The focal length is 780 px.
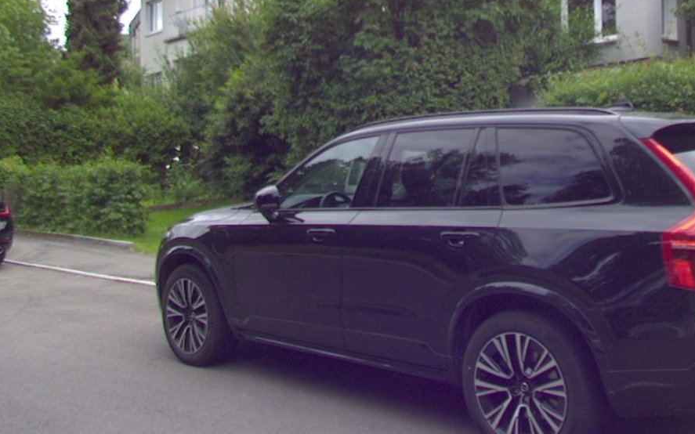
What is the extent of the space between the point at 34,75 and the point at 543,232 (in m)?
19.4

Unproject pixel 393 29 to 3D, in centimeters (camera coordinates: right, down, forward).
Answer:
(80, -311, 1313)

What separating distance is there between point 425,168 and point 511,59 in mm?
7630

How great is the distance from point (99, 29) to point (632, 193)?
3009 cm

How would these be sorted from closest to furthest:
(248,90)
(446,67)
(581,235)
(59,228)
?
(581,235)
(446,67)
(59,228)
(248,90)

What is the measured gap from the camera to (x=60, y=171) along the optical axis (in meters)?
16.0

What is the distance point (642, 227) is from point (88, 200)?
12637mm

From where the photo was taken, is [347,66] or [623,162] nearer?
[623,162]

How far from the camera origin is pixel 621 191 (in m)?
3.57

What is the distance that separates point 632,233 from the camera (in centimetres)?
345

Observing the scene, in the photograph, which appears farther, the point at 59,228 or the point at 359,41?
the point at 59,228

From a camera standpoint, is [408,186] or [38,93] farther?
[38,93]

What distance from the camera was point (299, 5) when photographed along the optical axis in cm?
1362

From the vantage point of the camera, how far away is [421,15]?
1263 cm

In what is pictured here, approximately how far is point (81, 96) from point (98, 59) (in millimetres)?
10629

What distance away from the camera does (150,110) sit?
70.4 ft

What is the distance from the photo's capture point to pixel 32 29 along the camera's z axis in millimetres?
20178

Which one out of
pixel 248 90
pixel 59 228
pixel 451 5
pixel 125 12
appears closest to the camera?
pixel 451 5

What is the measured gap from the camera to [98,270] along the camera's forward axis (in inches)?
451

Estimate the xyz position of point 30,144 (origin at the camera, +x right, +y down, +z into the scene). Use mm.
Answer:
(-7462, -1712, 19196)

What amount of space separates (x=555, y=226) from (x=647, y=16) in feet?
46.6

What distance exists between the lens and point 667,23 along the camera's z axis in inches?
666

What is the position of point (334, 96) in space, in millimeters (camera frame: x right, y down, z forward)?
(-205, -1984, 13196)
